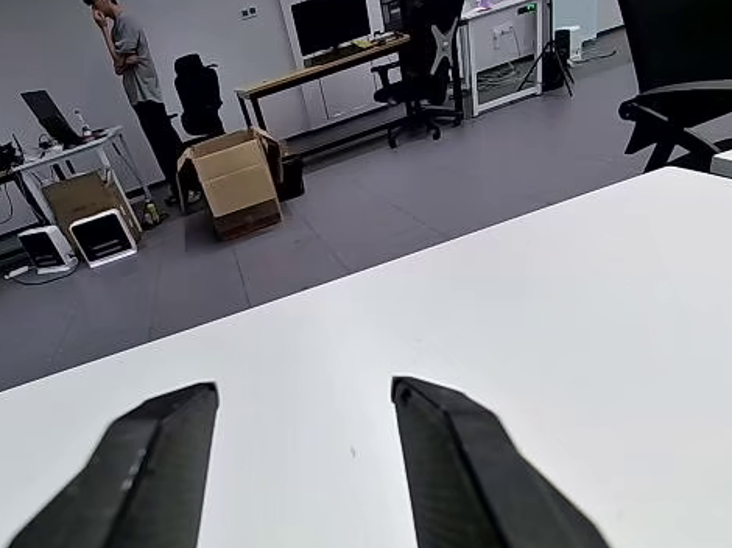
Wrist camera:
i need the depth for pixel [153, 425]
0.067 m
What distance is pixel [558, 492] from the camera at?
0.062 m
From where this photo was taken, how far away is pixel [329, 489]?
0.222 m
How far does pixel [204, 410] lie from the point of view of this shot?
0.084 m
